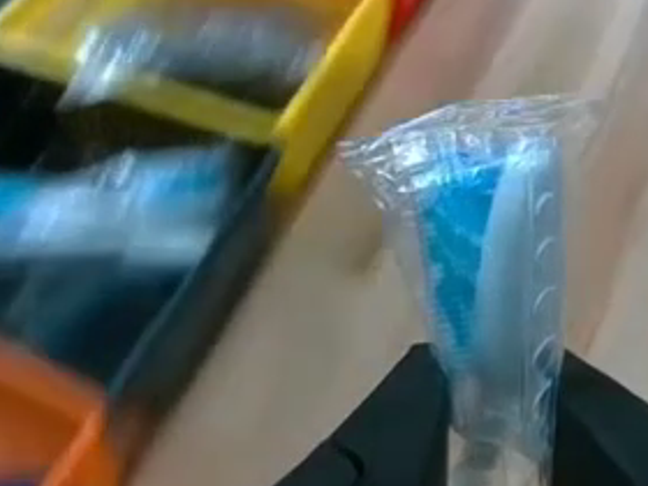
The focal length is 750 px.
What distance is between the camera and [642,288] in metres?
0.278

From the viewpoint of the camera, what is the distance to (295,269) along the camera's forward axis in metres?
0.314

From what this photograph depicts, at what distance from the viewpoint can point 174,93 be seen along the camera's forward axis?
11.83 inches

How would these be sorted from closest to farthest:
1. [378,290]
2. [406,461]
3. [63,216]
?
1. [406,461]
2. [63,216]
3. [378,290]

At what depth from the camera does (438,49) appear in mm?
369

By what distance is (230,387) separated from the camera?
0.955 feet

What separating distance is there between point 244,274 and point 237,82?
0.246ft

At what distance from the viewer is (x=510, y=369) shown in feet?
0.303

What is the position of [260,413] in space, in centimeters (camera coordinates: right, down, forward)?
(-2.3, 6.3, 28.2)

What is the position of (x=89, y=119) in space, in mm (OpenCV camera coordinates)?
(-96, -51, 330)

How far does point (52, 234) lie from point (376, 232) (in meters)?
0.123

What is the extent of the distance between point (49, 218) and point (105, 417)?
0.080 meters

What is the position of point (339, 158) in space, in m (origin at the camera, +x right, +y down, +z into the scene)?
(0.008, -0.038, 0.342)

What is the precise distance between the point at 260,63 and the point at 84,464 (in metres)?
0.158

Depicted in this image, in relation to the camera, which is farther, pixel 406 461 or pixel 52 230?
pixel 52 230

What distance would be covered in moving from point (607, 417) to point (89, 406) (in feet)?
0.617

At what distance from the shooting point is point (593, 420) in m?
0.077

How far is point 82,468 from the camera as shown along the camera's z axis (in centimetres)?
23.2

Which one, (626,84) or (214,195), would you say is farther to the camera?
(626,84)

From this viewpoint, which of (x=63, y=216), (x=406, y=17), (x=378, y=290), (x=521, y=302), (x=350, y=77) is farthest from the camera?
(x=406, y=17)

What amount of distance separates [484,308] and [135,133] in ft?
0.832

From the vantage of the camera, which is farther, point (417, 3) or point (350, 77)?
point (417, 3)

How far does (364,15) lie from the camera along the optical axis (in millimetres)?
314
